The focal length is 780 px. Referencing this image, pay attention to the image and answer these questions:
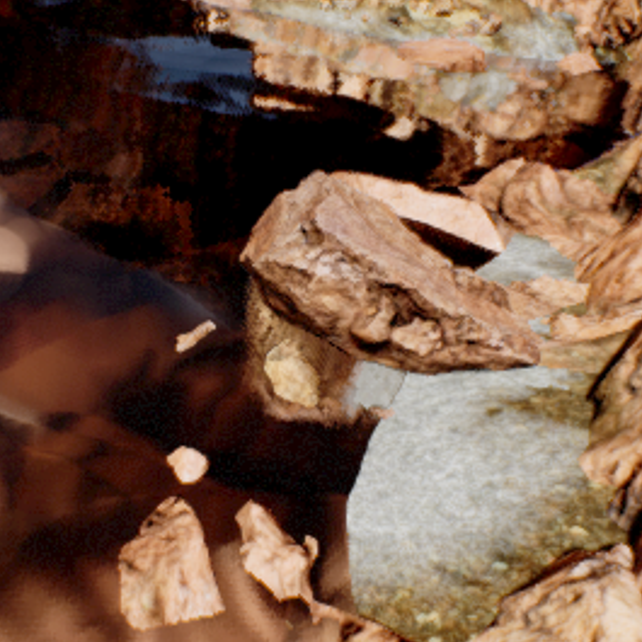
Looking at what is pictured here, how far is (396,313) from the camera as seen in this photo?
13188mm

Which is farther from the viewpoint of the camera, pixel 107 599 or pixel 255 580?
pixel 255 580

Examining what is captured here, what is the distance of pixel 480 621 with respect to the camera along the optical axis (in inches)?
360

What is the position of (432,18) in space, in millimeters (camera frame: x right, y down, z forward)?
(5567, -15592, 40021)

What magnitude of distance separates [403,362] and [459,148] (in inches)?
536

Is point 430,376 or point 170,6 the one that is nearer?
point 430,376

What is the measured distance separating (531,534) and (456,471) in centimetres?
141

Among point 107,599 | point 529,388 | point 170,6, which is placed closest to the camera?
point 107,599

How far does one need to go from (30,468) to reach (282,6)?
1302 inches

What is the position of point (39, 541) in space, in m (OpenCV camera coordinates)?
(-3.32, 2.57, 8.91)

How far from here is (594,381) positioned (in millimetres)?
13086

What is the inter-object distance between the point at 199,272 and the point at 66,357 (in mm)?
3811

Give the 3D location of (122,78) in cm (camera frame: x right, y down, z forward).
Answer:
(-637, -771, 2404)

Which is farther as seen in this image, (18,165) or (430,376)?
(18,165)

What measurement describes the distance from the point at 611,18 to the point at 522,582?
4327cm

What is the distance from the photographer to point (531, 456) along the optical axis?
1145 cm

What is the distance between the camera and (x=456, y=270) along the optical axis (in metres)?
16.1

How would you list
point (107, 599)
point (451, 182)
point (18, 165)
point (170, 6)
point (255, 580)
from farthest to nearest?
point (170, 6) > point (451, 182) > point (18, 165) > point (255, 580) > point (107, 599)

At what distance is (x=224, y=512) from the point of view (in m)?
9.93

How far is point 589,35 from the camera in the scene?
43.8 metres

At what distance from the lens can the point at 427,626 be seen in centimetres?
908

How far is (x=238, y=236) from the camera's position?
54.6 feet

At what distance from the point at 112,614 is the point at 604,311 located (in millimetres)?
10611
